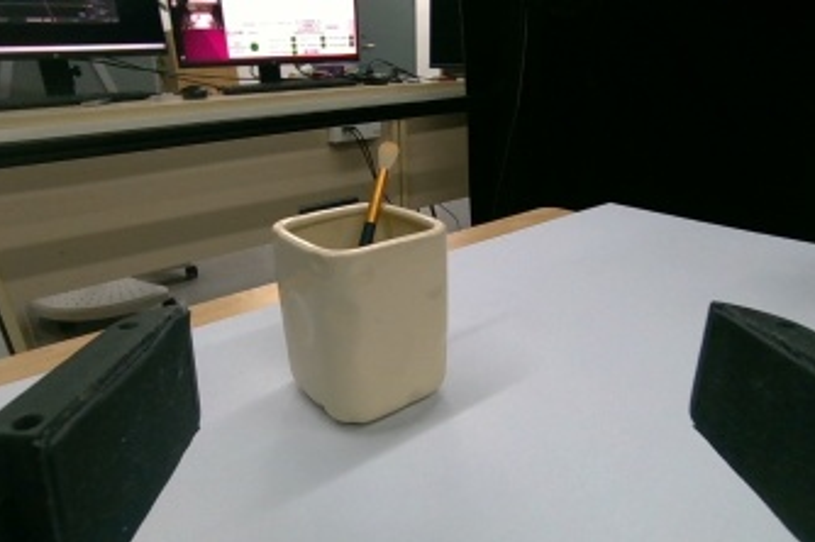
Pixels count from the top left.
How wide is the cup at <362, 294>, so I know how far to open the claw (cm)? Digits only. 9.2
How long is the cup at <362, 294> please (cm)? Digits only. 13.4
I'd like to know the distance between the cup at <362, 294> and the thin makeup brush at <386, 150>. Use cm. Digits only. 10.9
Compare the depth of the cup at <362, 294> and the thin makeup brush at <386, 150>. Which is farther? thin makeup brush
